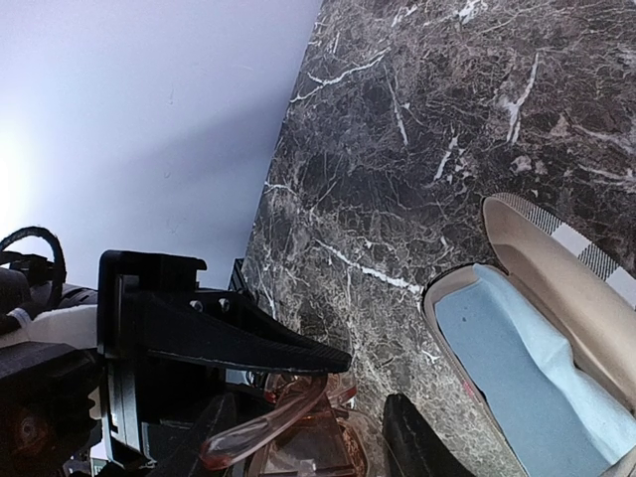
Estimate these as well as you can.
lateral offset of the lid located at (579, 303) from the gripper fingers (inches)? right by 5.4 inches
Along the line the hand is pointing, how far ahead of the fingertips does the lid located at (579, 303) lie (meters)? 0.046 meters
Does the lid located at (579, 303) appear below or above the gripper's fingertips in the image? above
